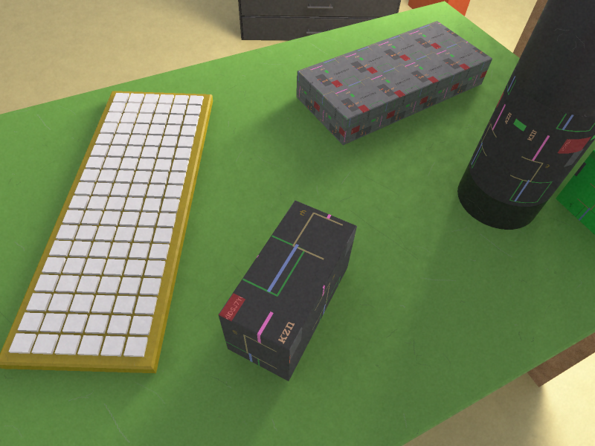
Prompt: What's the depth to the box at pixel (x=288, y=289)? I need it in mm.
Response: approx. 345 mm

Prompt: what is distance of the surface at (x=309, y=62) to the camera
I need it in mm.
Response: approx. 646 mm

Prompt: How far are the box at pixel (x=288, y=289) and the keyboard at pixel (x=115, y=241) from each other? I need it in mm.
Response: approx. 198 mm

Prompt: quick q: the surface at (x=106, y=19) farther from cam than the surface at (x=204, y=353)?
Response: yep

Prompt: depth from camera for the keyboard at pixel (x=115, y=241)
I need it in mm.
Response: approx. 437 mm

